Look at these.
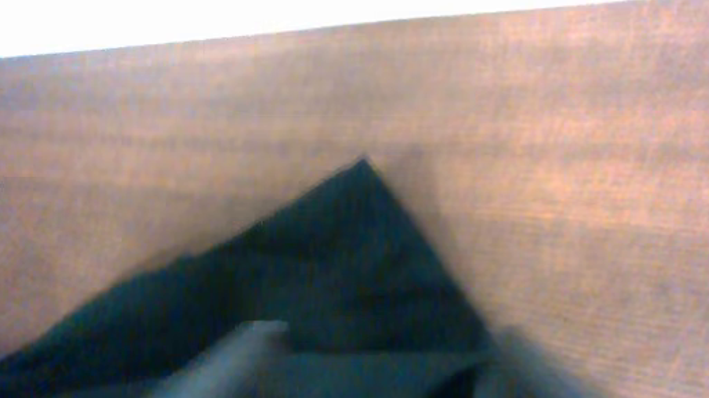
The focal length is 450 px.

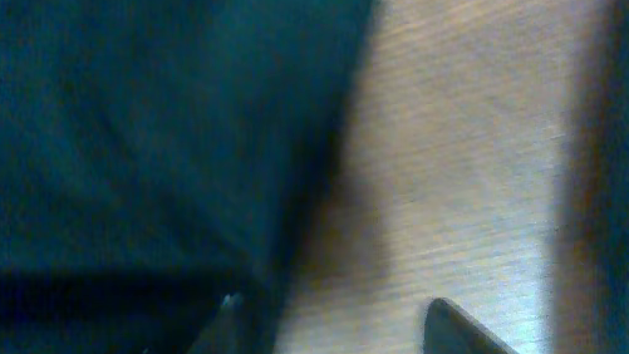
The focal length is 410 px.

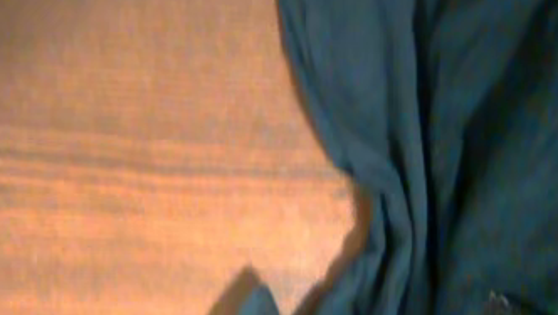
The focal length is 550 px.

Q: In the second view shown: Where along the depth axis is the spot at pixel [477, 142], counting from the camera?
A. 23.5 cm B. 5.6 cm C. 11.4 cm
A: C
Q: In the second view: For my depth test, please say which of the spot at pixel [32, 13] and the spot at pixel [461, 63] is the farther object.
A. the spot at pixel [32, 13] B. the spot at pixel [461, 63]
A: A
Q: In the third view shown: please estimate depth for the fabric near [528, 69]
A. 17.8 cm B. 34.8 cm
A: B
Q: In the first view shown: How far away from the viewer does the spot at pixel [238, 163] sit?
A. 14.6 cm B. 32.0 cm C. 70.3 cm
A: B
